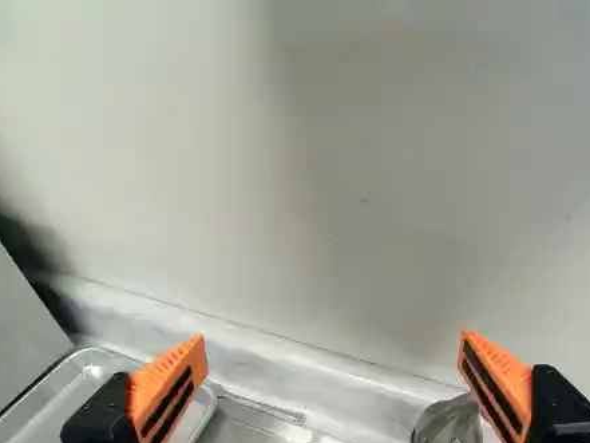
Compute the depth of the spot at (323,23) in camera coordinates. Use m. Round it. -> Roughly 0.22 meters.
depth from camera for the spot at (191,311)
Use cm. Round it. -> The depth is 43 centimeters.
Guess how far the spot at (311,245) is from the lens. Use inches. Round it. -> Estimated at 12 inches.
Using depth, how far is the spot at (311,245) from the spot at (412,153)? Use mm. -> 123 millimeters or so.
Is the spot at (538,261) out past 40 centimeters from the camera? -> Nope
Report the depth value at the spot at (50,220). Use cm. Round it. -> 44 centimeters from the camera.
